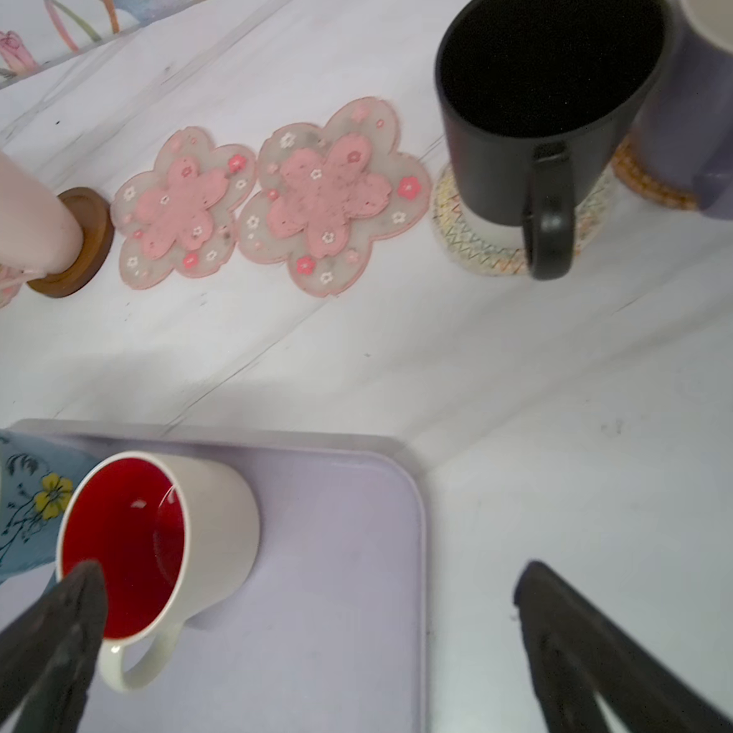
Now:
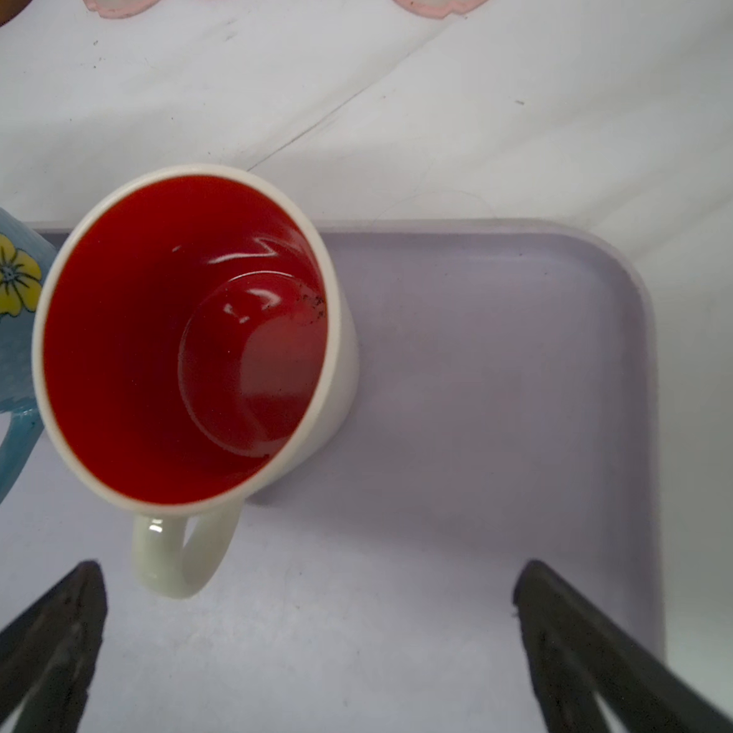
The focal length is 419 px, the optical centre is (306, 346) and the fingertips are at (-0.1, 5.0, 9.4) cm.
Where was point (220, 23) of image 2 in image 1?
[198, 294]
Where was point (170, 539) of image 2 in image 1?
[120, 658]
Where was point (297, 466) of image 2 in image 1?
[212, 606]
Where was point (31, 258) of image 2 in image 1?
[67, 479]
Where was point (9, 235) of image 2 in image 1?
[56, 470]
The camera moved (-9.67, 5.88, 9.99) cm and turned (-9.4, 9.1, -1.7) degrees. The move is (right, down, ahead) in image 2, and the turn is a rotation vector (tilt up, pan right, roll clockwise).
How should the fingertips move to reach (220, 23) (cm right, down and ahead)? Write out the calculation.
Match in image 1: (198, 294)
Lens distortion: small, but non-square pixels can throw off triangulation
Estimated depth ≈ 21.7 cm
Right of the camera ≈ -4.4 cm
Down from the camera ≈ -15.7 cm
Offset = (right, down, depth) - fingertips = (-4.4, -15.7, 21.7) - (-0.1, 5.0, 9.4) = (-4.3, -20.7, 12.3) cm
Between the fingers? no
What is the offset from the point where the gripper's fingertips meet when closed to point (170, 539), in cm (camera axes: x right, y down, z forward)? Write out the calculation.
Match in image 1: (120, 658)
Lens distortion: small
Without the rotation = (120, 658) rotated by (9.4, -9.1, 1.7) degrees = (50, 576)
Shift in x = 50 - 170 = -120 px
Pixels from centre = 50 - 306 = -256 px
Depth = (focal length · move right - pixels from centre · move ahead) / shift = (419 · (-9.67) - (-256) · 9.99) / (-120) = (-4051.73 - (-2557.44)) / (-120) = -1494.29 / (-120) = 12.5 cm
Right of the camera ≈ -4.0 cm
Down from the camera ≈ 5.3 cm
Offset = (right, down, depth) - fingertips = (-4.0, 5.3, 12.5) - (-0.1, 5.0, 9.4) = (-3.9, 0.3, 3.1) cm
Between the fingers? no
